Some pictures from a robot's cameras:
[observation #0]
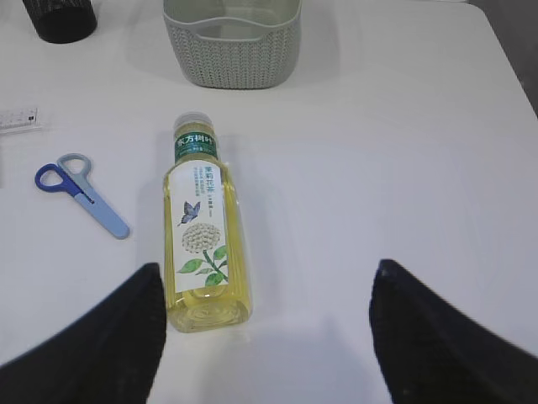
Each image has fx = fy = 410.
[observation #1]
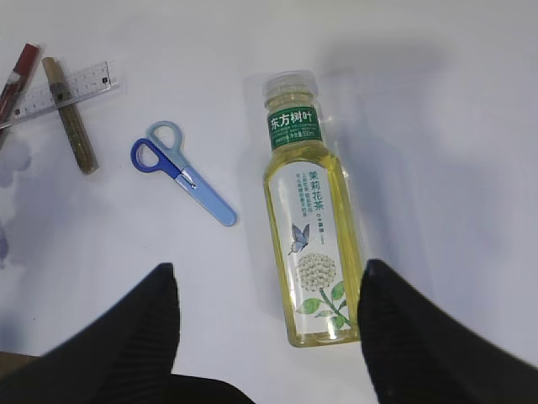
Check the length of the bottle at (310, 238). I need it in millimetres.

About 203 mm.

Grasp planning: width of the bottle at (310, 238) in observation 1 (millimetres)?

About 60 mm.

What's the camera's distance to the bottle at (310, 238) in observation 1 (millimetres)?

About 286 mm.

